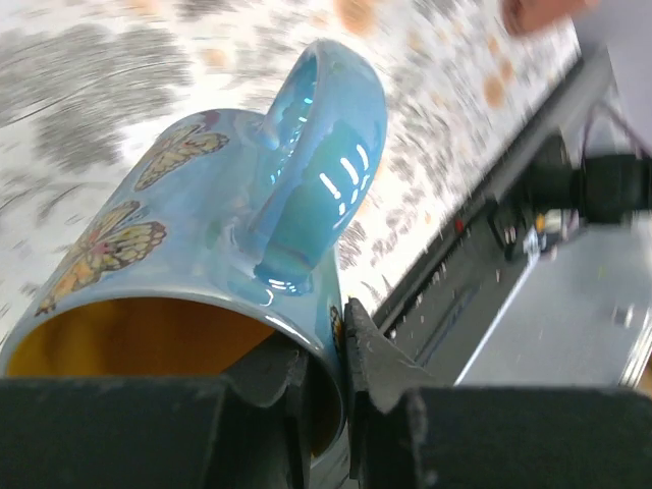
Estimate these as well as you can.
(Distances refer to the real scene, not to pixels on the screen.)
How long would a straight line from point (372, 251) to point (496, 63) be? No need to be exact. about 30 centimetres
From this vantage point, how far off is point (496, 63)? No need to be exact. about 53 centimetres
How far away does point (426, 59) sit from the point where this was shot? No need to be exact. about 46 centimetres
Give the depth of point (356, 337) relative to the camera. No need to be exact. about 10 centimetres
Along the viewing direction, how far away is point (480, 171)? No need to be exact. about 52 centimetres
